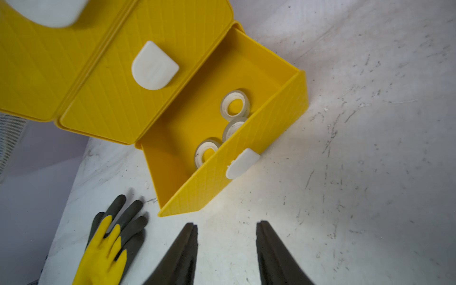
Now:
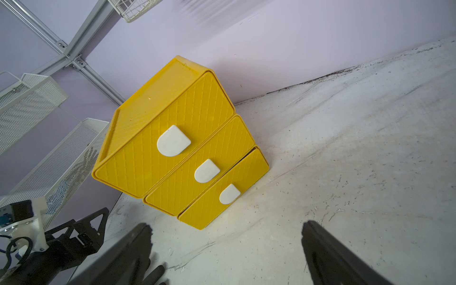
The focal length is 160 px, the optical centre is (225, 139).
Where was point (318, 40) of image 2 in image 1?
out of view
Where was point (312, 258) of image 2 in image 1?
on the gripper
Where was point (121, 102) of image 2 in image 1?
hidden
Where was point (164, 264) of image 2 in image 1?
[141, 198]
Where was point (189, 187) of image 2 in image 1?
[135, 100]
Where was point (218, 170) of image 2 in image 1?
[176, 67]
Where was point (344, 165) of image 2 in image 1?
[377, 38]
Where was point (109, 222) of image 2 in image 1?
[83, 165]
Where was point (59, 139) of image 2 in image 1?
out of view
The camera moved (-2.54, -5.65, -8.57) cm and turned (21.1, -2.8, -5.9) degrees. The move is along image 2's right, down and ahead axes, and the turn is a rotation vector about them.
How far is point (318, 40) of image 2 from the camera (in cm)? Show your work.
Match in image 1: out of view, so can't triangulate
Depth by eye ≈ 35.3 cm
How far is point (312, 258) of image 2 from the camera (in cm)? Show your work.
Match in image 1: it moves with the camera, so can't triangulate
Depth by eye ≈ 8.3 cm
